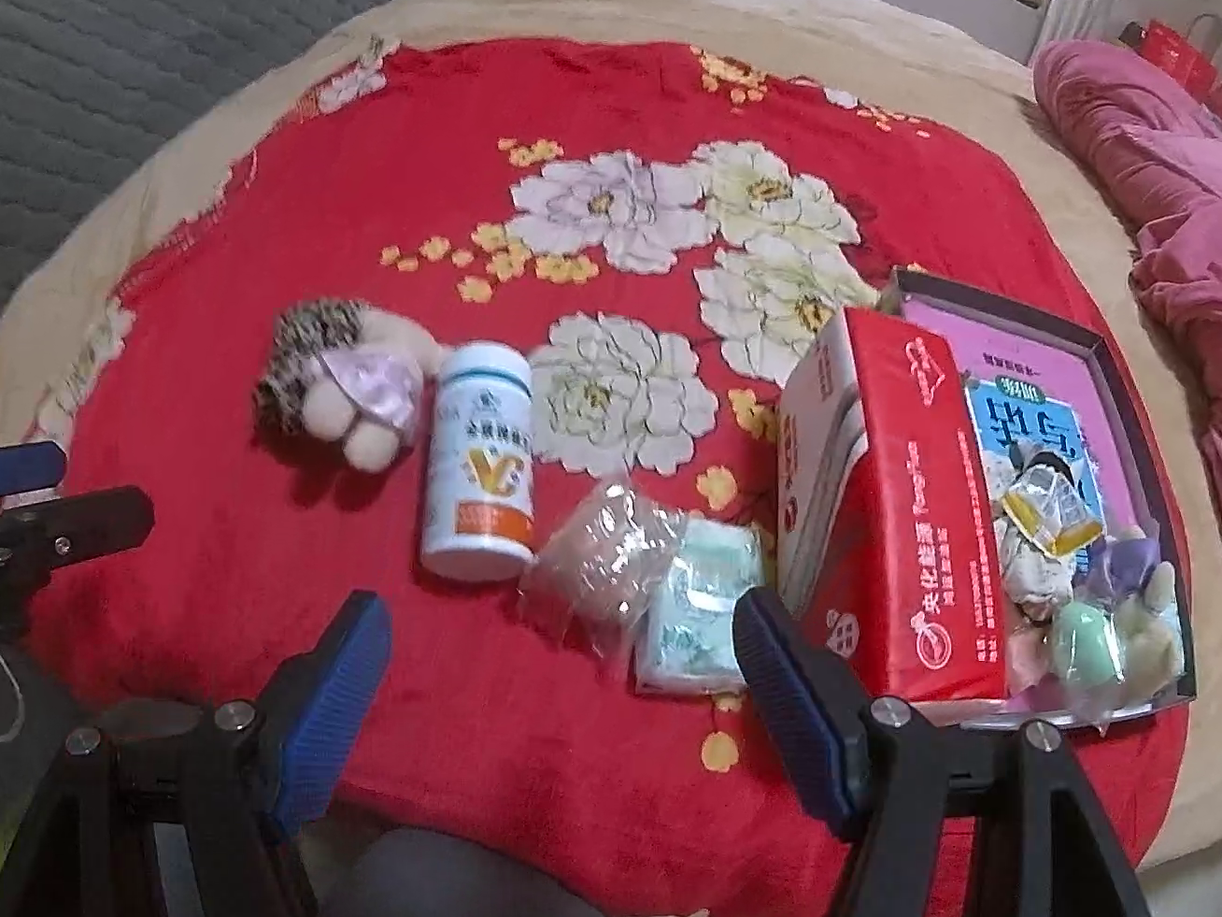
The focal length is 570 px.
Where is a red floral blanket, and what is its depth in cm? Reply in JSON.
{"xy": [619, 101], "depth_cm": 51.1}
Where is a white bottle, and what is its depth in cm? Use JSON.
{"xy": [484, 461], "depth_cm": 24.6}
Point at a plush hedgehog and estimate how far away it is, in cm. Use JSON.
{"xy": [344, 391], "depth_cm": 24.4}
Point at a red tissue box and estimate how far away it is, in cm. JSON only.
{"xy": [900, 503], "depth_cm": 18.4}
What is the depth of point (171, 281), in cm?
37.5
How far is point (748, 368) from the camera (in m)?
0.319
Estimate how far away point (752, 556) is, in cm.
24.3
